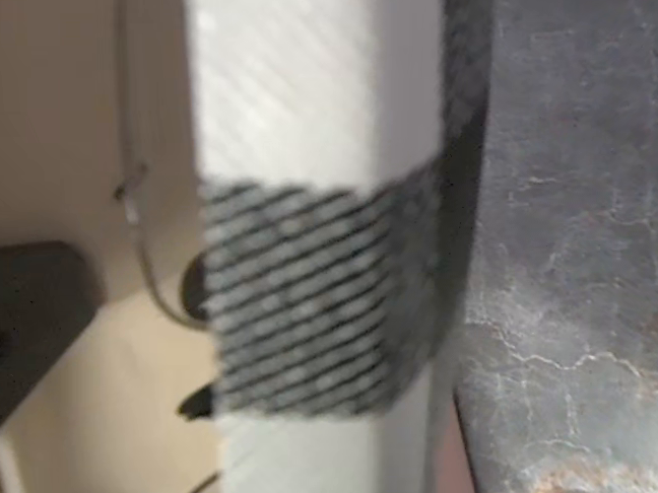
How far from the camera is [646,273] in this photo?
5.64 inches

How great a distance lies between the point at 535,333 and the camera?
17.5 cm

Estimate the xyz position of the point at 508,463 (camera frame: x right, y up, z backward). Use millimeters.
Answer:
(51, -57, -190)

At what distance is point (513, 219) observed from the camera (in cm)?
17.6

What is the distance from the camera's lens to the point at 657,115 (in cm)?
13.6

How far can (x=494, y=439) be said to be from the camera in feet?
0.635

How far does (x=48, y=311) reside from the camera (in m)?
0.125

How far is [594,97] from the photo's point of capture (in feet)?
0.490

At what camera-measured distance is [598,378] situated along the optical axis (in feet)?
0.521

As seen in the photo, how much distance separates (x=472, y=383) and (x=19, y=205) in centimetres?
12.1

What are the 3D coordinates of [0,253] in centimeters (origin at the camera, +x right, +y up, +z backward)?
(-4.6, -0.1, -12.4)

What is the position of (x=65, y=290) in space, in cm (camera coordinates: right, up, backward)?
(-3.9, -0.6, -12.7)

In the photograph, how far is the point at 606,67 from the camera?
14.6cm
